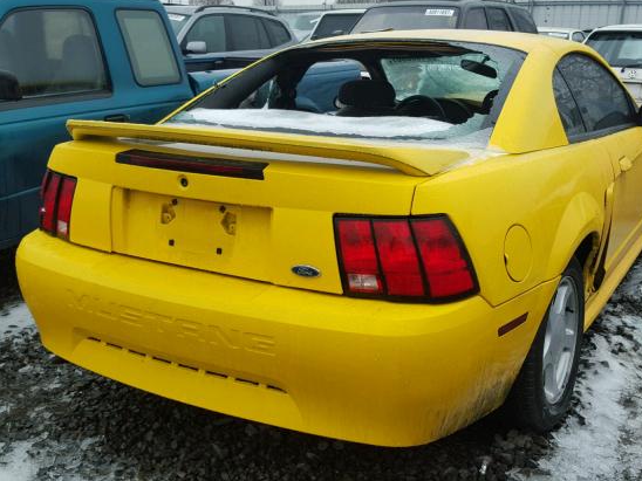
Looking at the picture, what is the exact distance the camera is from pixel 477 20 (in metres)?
8.44

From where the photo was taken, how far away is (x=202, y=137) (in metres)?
2.21

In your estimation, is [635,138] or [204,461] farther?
[635,138]

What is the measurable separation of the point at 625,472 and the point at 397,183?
1.37 m

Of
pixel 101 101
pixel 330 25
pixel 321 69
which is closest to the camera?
pixel 101 101

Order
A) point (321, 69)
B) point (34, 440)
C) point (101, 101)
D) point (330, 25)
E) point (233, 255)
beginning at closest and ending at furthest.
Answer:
point (233, 255)
point (34, 440)
point (101, 101)
point (321, 69)
point (330, 25)

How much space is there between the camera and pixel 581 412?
286cm

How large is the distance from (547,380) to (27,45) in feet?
11.2

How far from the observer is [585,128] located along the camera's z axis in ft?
10.0

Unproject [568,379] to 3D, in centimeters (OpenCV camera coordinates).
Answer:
(99, 56, 280)

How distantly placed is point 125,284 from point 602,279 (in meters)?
2.14

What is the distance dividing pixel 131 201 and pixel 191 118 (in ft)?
3.08

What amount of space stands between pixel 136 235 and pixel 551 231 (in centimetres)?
140

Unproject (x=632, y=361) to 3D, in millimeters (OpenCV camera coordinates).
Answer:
(1465, 568, 3303)

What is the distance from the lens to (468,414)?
86.7 inches

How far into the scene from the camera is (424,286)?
2.00 m

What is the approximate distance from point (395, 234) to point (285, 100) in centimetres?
188

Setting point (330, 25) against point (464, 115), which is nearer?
point (464, 115)

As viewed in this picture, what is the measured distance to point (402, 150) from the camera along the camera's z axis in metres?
2.03

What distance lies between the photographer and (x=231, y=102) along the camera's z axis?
3.49 m

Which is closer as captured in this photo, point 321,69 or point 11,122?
point 11,122

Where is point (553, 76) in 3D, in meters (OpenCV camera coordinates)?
(0.96, -0.67, 2.89)

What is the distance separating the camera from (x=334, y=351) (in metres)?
1.97
